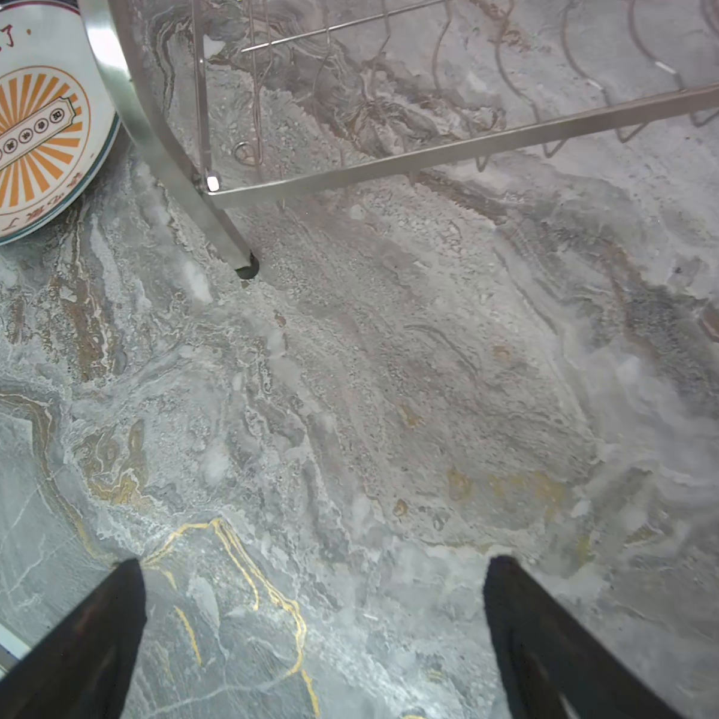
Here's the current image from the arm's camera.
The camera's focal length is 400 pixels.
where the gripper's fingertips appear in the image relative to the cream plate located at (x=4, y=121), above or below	Below.
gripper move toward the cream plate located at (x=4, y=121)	25 cm left, 10 cm up, 30 cm forward.
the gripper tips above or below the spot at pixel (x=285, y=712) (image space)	Above.
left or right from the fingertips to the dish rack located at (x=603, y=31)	Right.
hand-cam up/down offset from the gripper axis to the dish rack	15 cm up.
